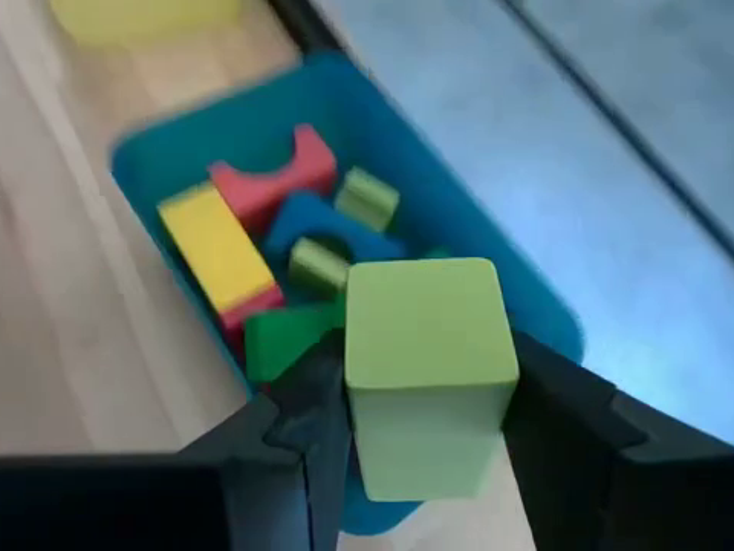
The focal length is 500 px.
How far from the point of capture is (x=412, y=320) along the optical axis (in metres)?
0.094

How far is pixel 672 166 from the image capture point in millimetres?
1559

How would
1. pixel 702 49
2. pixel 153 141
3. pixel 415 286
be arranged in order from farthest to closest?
pixel 702 49, pixel 153 141, pixel 415 286

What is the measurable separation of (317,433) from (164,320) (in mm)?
200

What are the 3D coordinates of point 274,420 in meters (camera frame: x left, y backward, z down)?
(0.012, -0.066, 0.019)

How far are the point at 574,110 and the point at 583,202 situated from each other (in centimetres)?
34.7

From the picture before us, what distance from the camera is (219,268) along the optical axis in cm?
22.6

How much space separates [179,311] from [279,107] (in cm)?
11.3

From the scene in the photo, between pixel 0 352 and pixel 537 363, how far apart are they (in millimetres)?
244

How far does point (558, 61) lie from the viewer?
1.663 metres

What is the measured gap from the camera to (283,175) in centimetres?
25.2

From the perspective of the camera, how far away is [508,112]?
1520 mm

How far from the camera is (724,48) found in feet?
6.060

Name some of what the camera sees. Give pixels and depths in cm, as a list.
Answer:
- light green cube (431, 375): 8.6 cm
- red arch (280, 190): 24.9 cm
- yellow slab (217, 244): 23.0 cm

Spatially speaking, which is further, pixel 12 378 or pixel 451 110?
pixel 451 110

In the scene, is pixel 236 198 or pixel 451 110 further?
pixel 451 110

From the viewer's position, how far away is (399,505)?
0.171 metres

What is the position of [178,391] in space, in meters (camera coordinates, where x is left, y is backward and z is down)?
(0.089, -0.234, 0.054)
